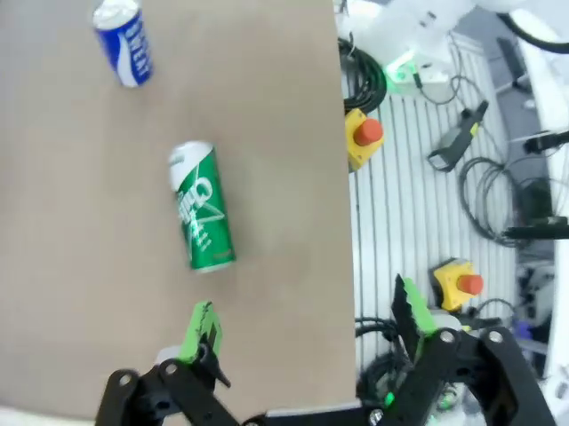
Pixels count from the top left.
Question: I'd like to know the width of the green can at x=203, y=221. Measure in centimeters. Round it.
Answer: 5 centimeters.

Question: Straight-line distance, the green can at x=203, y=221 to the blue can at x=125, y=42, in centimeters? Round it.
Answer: 20 centimeters.

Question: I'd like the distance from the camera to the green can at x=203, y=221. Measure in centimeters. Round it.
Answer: 32 centimeters.

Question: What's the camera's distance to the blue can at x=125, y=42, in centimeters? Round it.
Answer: 26 centimeters.

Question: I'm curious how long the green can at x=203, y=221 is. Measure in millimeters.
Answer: 135 millimeters.

